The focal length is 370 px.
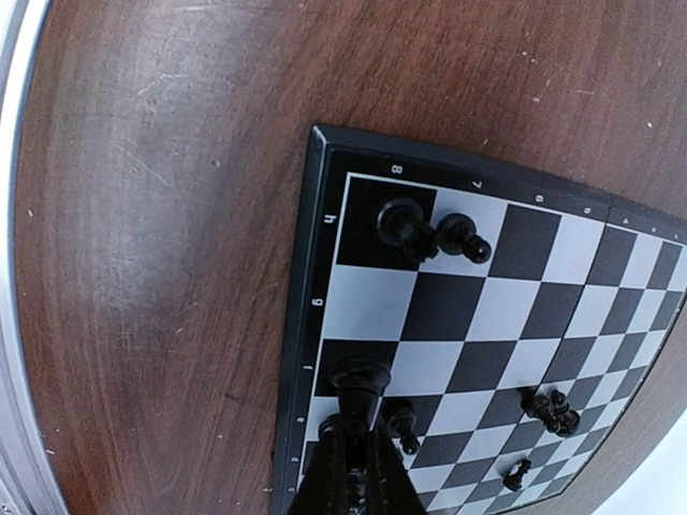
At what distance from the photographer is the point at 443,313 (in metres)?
0.14

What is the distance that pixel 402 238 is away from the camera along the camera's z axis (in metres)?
0.10

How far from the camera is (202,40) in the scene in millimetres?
105

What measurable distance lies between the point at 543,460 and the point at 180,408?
0.26 m

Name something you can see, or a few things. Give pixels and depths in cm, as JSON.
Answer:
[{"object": "board", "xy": [473, 312], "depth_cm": 14.8}]

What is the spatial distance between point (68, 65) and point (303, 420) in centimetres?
18.0

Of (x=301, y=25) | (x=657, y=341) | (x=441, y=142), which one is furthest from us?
(x=657, y=341)

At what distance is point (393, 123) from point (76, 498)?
33.8 cm

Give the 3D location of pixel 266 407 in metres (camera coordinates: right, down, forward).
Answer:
(-0.041, 0.077, 0.170)

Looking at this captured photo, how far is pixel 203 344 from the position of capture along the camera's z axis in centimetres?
15.0

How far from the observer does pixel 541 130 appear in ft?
0.46

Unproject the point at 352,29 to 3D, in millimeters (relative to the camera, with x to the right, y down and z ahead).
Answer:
(1, -80, 113)

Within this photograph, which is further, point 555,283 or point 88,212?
point 555,283

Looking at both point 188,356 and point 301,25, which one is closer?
point 301,25

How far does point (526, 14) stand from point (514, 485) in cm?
28.3

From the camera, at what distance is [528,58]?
4.97 inches

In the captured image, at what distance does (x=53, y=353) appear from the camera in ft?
0.45

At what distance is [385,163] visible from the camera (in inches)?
4.63
